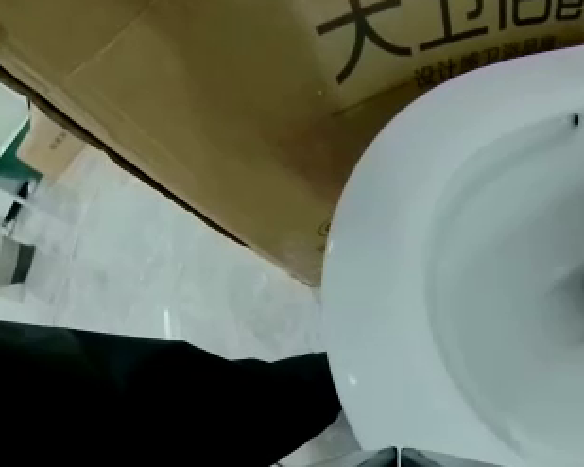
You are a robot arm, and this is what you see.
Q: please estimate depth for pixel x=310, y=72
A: ~10.8 inches
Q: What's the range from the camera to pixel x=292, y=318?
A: ~23.9 inches
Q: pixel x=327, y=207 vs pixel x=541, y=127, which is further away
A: Pixel x=327, y=207
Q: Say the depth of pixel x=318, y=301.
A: ~23.2 inches
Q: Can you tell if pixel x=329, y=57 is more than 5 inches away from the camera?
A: Yes
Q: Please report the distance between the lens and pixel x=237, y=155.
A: ~13.0 inches
